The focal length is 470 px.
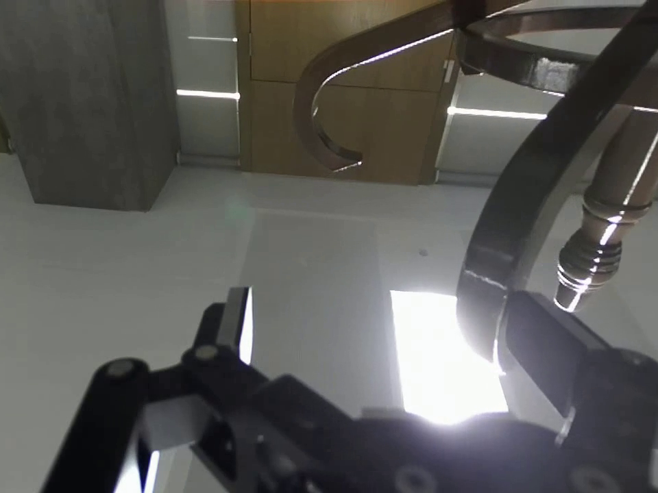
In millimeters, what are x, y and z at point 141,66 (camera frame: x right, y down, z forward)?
(-829, -800, 2003)

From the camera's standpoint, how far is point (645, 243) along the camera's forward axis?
236.8 cm

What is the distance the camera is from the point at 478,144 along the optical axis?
2581 mm

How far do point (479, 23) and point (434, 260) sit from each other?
1093 millimetres

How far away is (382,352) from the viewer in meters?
1.086

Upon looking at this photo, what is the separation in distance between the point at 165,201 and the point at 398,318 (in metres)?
1.552

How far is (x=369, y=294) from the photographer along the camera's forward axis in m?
1.241

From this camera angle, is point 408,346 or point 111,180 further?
point 111,180

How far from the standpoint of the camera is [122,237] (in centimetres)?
204.5

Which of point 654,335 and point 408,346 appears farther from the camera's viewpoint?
point 654,335

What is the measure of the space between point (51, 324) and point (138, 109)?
100.0 centimetres

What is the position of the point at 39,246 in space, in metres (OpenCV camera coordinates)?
(-1.265, 0.002, 1.938)

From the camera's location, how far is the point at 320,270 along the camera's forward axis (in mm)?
1301

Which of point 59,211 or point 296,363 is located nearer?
point 296,363

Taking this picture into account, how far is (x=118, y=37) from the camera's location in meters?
1.770

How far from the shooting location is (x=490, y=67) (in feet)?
0.905

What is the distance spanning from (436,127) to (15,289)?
6.740ft

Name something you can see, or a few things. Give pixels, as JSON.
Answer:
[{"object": "hook", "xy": [527, 188]}]
